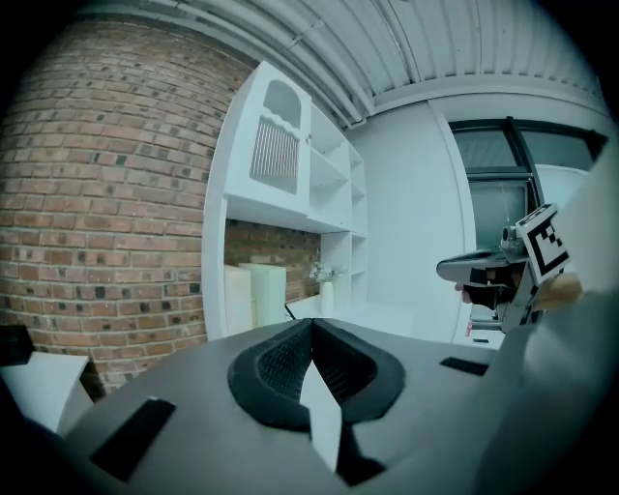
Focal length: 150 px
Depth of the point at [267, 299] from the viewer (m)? 0.400 meters, roughly.
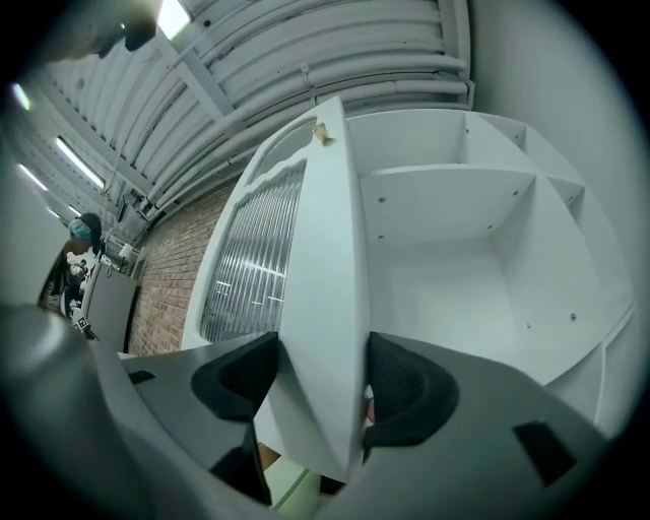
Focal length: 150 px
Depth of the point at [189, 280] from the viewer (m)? 0.771 meters, roughly.
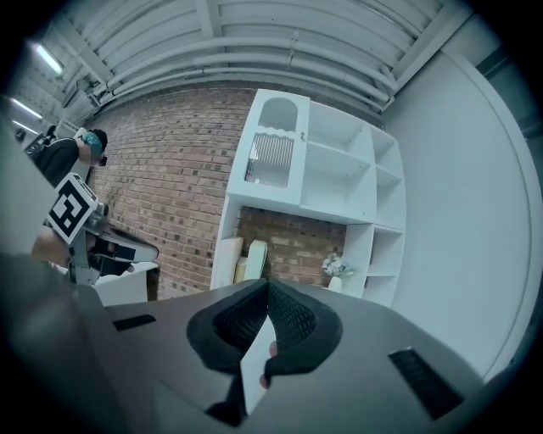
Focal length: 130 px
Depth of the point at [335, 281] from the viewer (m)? 0.578 meters, roughly.
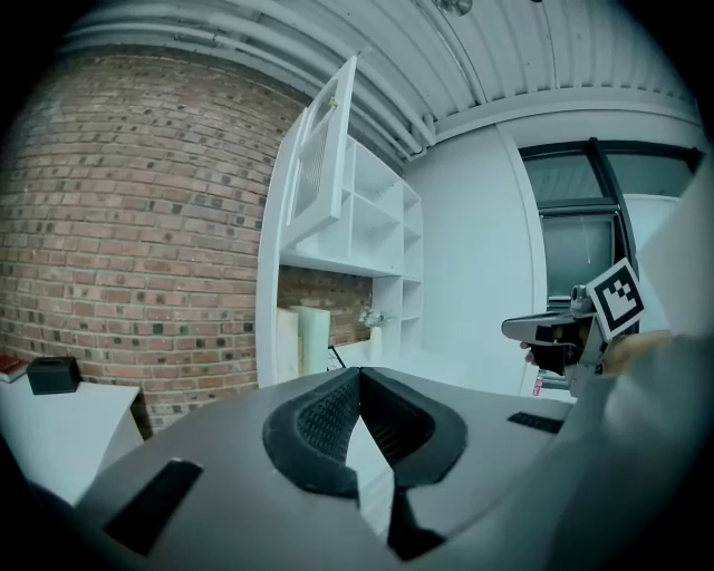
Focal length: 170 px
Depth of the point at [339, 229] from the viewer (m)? 0.677 meters, roughly.
